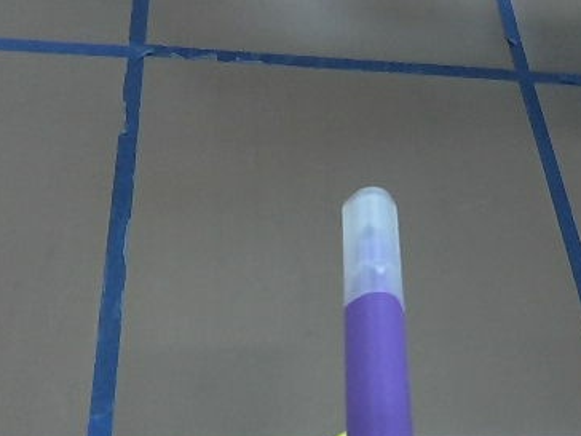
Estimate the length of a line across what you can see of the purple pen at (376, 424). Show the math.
Physical size ≈ 1.4 cm
Opposite edges: (347, 425), (410, 423)
Size in pixels = √((410 - 347)² + (425 - 423)²) = 63 px
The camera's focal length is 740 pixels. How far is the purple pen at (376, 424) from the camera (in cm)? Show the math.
Depth = focal length × physical size / size in pixels = 740 × 1.4 / 63 = 16.4 cm
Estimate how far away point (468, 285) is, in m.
0.387
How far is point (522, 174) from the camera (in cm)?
43.4
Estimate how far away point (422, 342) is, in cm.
36.5
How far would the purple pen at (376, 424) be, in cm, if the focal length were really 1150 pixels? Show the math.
Depth = focal length × physical size / size in pixels = 1150 × 1.4 / 63 = 25.6 cm
